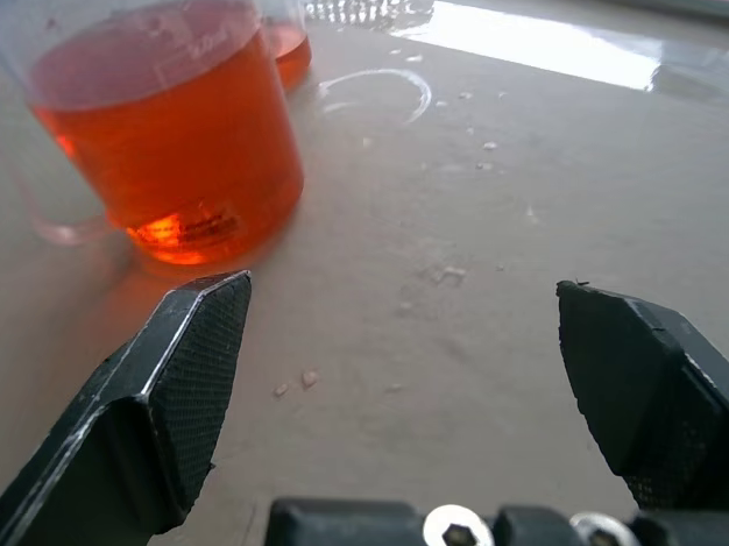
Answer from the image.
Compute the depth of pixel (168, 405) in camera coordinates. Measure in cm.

Around 6.3 centimetres.

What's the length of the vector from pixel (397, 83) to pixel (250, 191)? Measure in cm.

Around 13.1 centimetres.

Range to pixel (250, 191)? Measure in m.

Around 0.194 metres.

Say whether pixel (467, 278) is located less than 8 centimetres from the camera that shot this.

No.

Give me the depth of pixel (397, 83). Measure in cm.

Around 27.3 centimetres.

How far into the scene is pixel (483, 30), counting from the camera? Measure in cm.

Around 29.8 centimetres.

